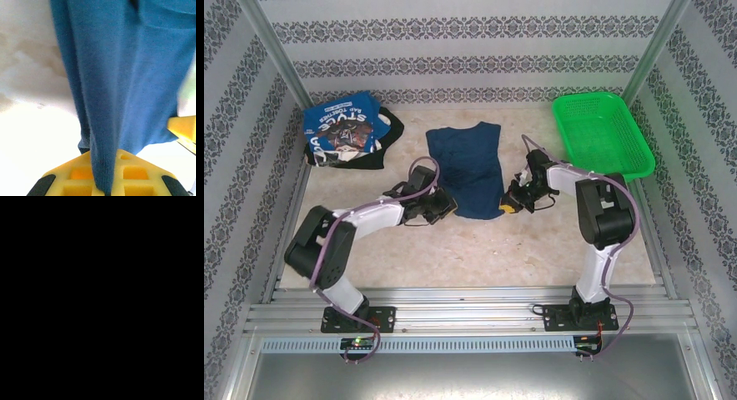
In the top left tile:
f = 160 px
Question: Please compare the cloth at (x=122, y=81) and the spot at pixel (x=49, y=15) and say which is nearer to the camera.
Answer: The spot at pixel (x=49, y=15).

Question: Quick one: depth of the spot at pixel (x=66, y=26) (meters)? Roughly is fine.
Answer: 0.11 m.

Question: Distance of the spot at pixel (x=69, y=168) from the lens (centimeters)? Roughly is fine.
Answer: 7 cm.

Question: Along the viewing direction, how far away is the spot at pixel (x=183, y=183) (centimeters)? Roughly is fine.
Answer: 45 cm.

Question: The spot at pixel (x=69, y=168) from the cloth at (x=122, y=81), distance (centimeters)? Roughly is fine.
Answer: 10 cm.

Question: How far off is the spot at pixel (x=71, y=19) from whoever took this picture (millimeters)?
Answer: 103 mm.

